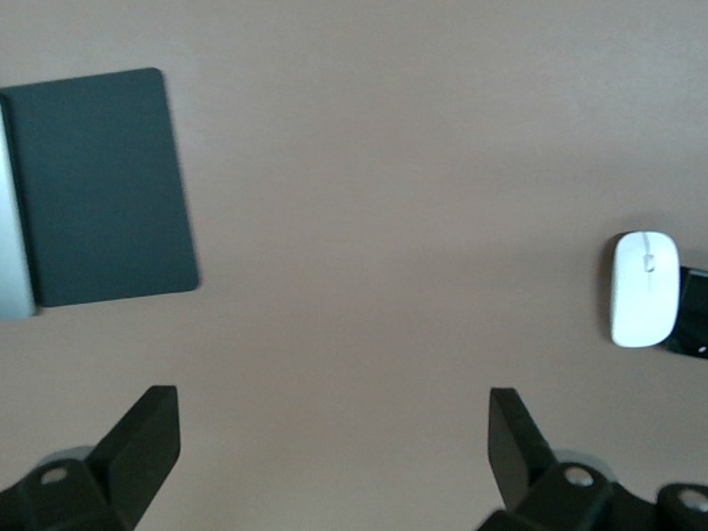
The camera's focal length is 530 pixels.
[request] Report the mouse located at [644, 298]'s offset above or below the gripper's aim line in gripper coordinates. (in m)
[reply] 0.04 meters down
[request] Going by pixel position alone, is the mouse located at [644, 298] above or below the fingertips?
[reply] above
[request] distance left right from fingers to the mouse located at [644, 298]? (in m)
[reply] 0.26 meters right
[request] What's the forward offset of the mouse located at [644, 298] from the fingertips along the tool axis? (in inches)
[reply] 12 inches
